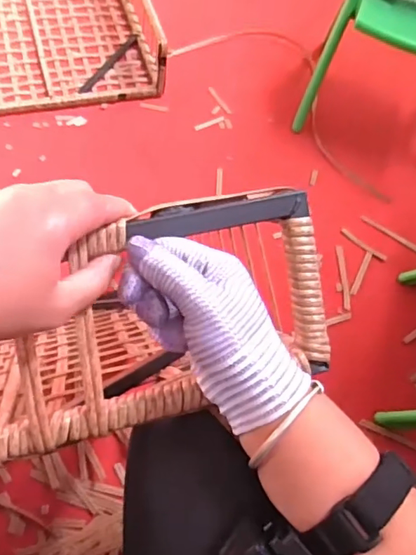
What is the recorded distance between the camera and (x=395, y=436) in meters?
0.88

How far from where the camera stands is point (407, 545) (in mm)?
258

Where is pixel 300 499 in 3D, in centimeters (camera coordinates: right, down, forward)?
(5.2, 12.7, 28.0)

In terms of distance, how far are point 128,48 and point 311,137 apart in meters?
0.52

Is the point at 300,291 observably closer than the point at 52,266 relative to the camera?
No

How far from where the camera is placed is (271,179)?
46.08 inches

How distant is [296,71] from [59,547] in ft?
3.98

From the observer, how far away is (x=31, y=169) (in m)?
1.13

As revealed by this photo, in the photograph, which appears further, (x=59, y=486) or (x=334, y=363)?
(x=334, y=363)

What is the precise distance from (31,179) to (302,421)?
3.224 feet

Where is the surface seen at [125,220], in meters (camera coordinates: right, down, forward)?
(-0.051, -0.033, 0.319)

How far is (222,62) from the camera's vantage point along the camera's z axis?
135.7 cm

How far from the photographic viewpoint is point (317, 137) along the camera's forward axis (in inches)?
48.94

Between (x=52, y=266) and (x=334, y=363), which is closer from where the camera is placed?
(x=52, y=266)

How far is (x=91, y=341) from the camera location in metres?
0.31

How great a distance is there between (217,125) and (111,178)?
294 mm

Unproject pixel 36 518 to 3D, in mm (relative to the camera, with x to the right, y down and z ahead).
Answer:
(-263, 372, 742)

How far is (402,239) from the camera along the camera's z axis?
109.2 cm

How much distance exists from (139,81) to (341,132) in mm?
500

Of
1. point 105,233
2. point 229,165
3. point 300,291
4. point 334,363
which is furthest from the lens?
point 229,165

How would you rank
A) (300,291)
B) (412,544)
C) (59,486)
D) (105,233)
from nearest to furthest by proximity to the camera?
(412,544) < (105,233) < (300,291) < (59,486)

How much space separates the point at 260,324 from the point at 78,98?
3.613ft

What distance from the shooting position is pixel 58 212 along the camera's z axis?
10.48 inches
